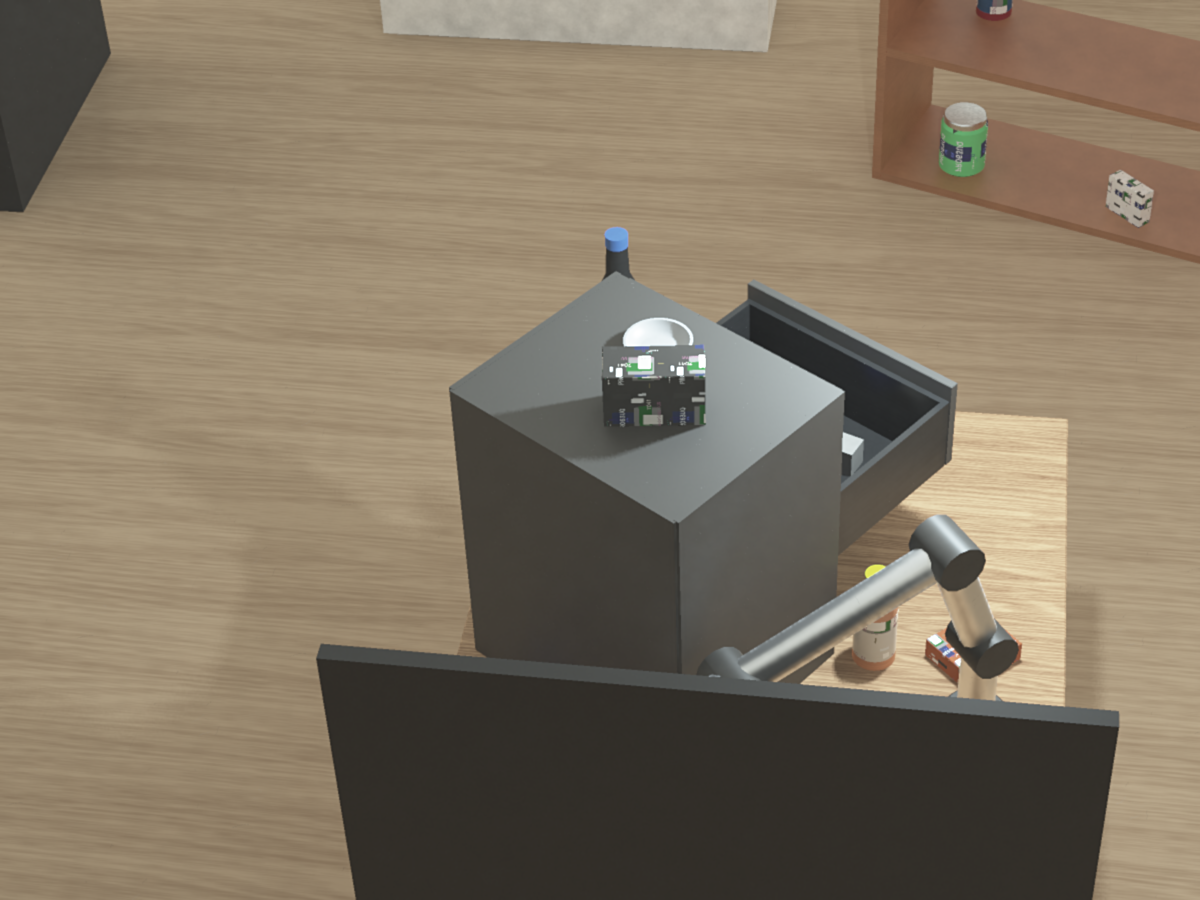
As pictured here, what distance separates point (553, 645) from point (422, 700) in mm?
519

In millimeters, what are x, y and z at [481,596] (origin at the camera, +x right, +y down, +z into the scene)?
(-143, 177, 2927)

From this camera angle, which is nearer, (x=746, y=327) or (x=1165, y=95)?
(x=746, y=327)

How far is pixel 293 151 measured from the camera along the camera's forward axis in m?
4.921

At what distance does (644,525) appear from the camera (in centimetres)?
259.5

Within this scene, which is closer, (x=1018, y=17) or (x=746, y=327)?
(x=746, y=327)

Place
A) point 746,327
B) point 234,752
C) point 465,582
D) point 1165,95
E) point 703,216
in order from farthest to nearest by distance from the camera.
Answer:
1. point 703,216
2. point 1165,95
3. point 465,582
4. point 234,752
5. point 746,327

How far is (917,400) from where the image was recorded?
2973 millimetres

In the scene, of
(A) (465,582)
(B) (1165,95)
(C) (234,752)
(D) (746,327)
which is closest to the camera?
(D) (746,327)

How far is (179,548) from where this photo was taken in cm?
405.5

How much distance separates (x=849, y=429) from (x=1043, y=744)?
85.7cm

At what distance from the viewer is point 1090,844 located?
2355 mm

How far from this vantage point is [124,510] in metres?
4.131

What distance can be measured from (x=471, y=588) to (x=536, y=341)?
336 mm

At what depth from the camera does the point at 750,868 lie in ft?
8.061

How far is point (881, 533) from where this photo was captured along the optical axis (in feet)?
10.296

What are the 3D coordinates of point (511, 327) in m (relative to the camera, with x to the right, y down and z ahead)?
(-0.163, -0.225, 4.466)

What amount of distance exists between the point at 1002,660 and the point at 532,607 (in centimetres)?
54.8

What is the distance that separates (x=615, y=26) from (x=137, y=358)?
4.400 ft

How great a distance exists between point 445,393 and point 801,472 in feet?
5.584

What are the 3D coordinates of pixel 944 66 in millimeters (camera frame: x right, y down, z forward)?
(644, -716, 4536)

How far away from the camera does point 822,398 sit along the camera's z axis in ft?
8.846

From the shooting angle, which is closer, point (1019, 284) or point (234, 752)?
point (234, 752)
